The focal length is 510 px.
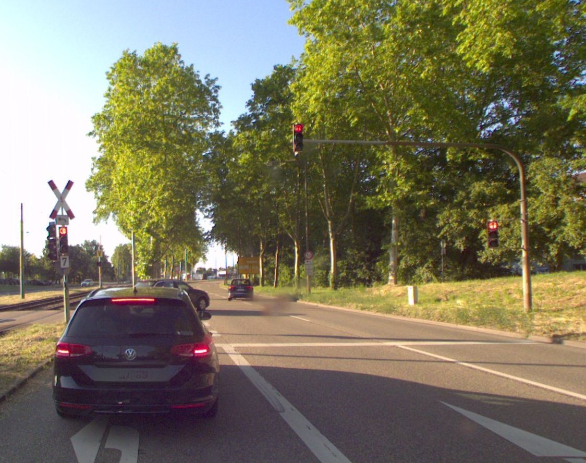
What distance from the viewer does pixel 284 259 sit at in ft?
257

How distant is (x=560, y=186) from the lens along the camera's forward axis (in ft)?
99.9

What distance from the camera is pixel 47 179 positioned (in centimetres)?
1412

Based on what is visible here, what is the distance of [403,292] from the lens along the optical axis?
28.3 metres

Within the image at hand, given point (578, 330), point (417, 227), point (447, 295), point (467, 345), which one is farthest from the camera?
point (417, 227)

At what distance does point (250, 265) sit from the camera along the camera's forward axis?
68.2m

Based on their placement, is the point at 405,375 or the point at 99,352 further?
the point at 405,375

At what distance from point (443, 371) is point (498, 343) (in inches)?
180

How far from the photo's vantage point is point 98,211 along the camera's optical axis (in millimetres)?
60152

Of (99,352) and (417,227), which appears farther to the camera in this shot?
(417,227)

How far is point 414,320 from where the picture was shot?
65.0ft

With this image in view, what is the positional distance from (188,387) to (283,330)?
416 inches

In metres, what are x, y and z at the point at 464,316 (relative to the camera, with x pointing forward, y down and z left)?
(17.31, 2.63, -4.89)

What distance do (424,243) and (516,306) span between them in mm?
25289

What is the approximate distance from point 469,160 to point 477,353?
1193 inches

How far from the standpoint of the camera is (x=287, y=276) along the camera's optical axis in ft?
251

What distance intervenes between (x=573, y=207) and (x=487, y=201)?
15.8 feet

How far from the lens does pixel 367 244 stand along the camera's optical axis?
177 feet

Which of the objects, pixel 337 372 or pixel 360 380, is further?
pixel 337 372

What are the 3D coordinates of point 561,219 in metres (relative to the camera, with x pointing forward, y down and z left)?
(30.70, -0.41, -12.85)

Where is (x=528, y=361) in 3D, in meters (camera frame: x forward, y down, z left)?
(10.34, 2.33, -3.96)

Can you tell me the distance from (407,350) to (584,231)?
19.8 meters

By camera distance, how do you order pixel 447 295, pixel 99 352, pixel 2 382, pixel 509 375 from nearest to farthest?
pixel 99 352 → pixel 2 382 → pixel 509 375 → pixel 447 295
